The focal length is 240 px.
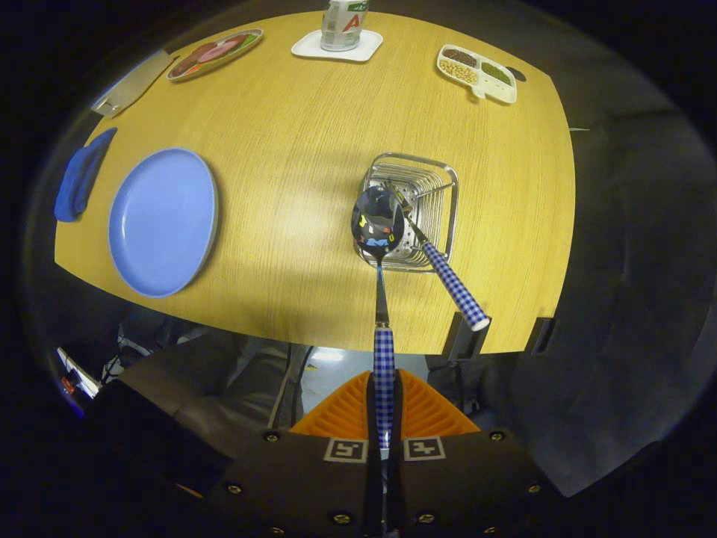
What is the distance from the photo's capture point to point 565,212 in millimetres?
292

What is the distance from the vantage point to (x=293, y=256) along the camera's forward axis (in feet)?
0.93

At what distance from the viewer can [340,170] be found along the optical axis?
0.27 m

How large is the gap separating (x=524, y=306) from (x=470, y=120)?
33.9cm

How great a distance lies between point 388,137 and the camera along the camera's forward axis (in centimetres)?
26.5

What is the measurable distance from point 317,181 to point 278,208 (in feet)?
0.19

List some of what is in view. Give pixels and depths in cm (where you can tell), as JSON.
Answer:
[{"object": "patterned oval dish", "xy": [214, 54]}, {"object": "wooden table", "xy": [291, 119], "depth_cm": 25.3}, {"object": "fork", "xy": [452, 284], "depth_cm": 16.4}, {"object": "spoon", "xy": [379, 223]}, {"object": "wire cutlery holder", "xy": [435, 178]}, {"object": "divided snack tray", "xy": [476, 72]}]

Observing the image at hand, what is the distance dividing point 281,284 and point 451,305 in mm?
225

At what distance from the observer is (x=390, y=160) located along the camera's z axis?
271mm

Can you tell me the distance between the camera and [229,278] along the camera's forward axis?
28.5cm

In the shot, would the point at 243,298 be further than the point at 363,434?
Yes

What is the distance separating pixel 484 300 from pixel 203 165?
42.8cm

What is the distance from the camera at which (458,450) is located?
5.1 cm

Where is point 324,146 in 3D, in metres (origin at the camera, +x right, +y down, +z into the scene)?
(-0.046, -0.173, 0.265)

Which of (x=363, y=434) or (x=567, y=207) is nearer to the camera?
(x=363, y=434)

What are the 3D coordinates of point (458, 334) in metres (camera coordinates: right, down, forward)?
(0.139, 0.105, 0.310)

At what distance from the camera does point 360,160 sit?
0.884 ft
